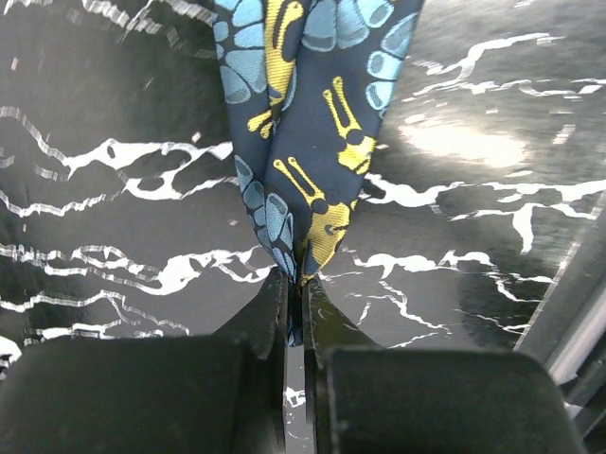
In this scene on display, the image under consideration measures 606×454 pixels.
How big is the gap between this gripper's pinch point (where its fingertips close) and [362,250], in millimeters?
34

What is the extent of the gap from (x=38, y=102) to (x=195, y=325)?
0.124m

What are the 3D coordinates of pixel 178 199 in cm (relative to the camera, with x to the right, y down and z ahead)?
(-5.5, -1.4, 16.0)

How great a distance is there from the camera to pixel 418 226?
0.157 metres

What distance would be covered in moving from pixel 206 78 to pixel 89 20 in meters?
0.044

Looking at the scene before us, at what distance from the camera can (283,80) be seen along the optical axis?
4.54 inches

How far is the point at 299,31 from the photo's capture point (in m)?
0.111

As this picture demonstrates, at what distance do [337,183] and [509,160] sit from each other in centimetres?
7.2

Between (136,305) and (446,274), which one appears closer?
(446,274)

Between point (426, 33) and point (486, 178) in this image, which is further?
point (486, 178)

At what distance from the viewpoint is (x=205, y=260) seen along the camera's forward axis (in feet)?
0.575

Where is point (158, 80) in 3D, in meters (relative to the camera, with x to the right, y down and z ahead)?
(-0.054, -0.055, 0.135)

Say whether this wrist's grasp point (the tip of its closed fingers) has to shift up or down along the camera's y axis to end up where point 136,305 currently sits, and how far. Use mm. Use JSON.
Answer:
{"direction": "down", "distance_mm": 20}

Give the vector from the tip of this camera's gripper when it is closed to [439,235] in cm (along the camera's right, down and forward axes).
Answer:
(6.0, -1.7, 0.9)

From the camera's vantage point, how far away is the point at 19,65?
0.137 meters

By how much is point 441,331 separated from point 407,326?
17mm

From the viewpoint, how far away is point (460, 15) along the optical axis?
118mm

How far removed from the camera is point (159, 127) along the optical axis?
0.144m

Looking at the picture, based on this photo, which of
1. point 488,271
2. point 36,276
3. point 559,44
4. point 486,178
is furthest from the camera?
point 36,276

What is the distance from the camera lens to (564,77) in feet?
0.407

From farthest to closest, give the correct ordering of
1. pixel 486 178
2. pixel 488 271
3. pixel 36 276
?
pixel 36 276
pixel 488 271
pixel 486 178

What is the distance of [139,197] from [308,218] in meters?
0.082

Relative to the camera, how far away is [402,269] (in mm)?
169

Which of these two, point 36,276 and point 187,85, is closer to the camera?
point 187,85

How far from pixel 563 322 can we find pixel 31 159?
25.4cm

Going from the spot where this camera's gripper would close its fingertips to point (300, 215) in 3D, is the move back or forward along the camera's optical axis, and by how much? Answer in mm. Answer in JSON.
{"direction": "back", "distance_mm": 25}

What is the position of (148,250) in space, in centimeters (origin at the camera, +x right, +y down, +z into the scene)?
(-7.4, 0.9, 17.5)
